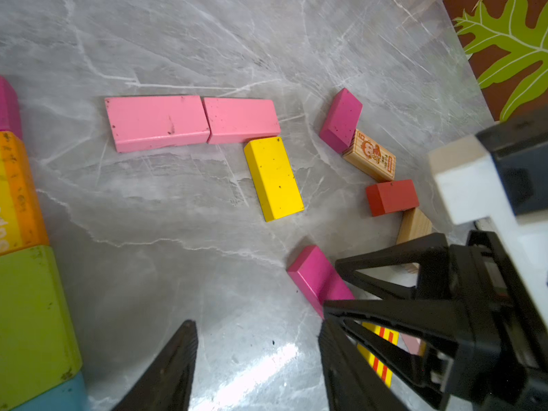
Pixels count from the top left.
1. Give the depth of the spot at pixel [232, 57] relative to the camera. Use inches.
8.0 inches.
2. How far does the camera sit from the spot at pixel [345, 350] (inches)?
3.0 inches.
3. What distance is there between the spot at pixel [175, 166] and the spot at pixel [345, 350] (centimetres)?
14.2 centimetres.
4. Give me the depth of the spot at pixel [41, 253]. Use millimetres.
104 millimetres.
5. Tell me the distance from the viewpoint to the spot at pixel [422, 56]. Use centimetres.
38.8 centimetres.
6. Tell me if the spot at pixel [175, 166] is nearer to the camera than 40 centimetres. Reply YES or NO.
YES.
